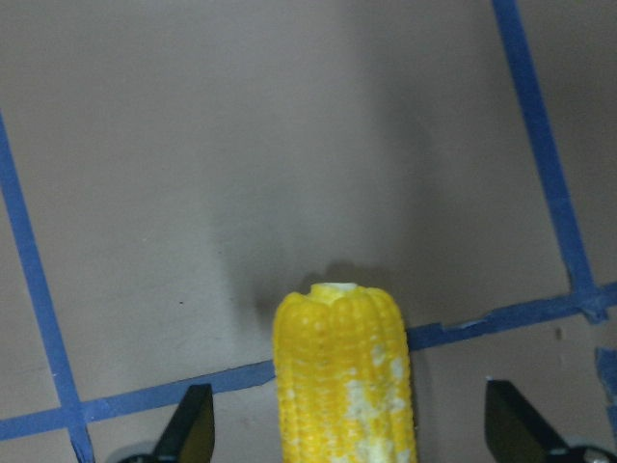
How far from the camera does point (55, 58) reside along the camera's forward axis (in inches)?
8.14

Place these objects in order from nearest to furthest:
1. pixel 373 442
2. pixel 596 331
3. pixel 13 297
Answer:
pixel 373 442
pixel 596 331
pixel 13 297

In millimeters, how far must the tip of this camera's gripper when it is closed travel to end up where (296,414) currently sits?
19

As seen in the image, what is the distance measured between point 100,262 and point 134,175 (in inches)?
1.72

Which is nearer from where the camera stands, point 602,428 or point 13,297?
point 602,428

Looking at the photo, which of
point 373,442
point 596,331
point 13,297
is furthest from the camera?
point 13,297

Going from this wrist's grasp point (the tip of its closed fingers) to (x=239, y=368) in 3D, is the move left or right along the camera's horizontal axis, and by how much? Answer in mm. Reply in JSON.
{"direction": "left", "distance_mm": 45}

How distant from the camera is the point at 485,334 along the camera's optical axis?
0.194 meters

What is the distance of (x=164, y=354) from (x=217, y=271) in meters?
0.046

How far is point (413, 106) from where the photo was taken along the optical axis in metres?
0.195

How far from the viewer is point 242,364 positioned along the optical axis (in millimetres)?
203

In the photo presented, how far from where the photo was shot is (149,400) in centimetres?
20.6

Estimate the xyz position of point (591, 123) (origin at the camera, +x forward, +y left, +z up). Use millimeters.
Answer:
(189, -119, 46)

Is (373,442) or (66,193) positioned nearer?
(373,442)

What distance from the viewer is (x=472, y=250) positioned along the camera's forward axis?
194 mm

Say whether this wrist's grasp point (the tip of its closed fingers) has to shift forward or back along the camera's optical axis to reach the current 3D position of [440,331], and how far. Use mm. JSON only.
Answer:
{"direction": "forward", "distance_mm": 35}

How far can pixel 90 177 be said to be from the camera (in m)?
0.207

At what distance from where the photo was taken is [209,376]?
0.204 metres

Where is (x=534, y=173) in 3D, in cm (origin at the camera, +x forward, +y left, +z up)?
(19.1, -9.5, 2.6)

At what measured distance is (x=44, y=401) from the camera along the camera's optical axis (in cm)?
21.0

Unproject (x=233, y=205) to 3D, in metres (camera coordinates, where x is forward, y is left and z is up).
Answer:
(0.202, 0.035, 0.012)

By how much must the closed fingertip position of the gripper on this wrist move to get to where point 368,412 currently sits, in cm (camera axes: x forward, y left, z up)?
(-0.8, -0.7, -0.3)

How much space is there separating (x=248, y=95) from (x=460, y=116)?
3.68 inches

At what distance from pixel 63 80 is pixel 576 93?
229 mm

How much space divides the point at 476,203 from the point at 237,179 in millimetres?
105

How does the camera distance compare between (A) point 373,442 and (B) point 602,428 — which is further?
(B) point 602,428

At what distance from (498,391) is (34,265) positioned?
0.204 m
